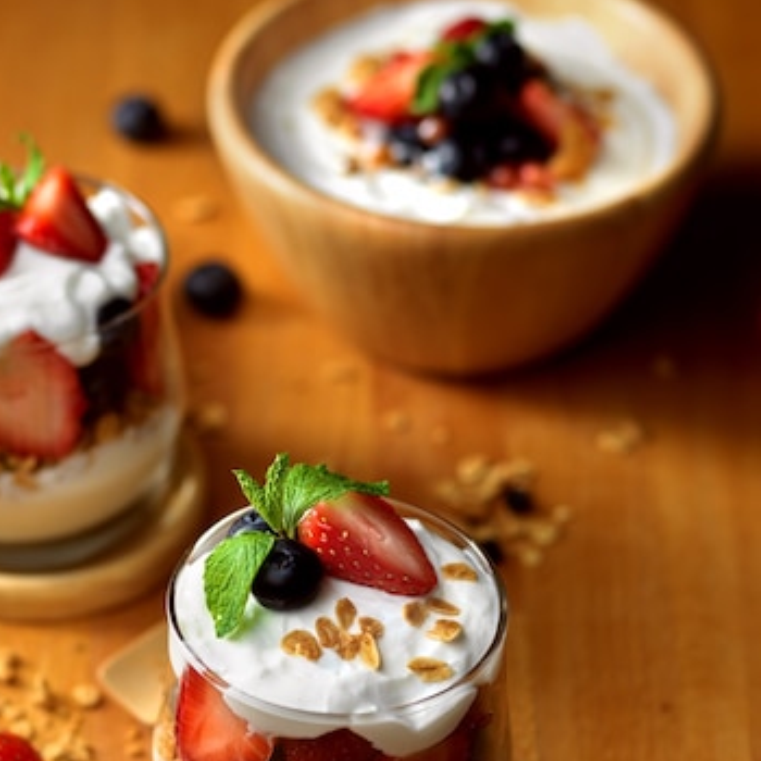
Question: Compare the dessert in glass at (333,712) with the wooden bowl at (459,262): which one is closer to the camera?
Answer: The dessert in glass

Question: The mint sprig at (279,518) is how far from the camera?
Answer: 67.5 cm

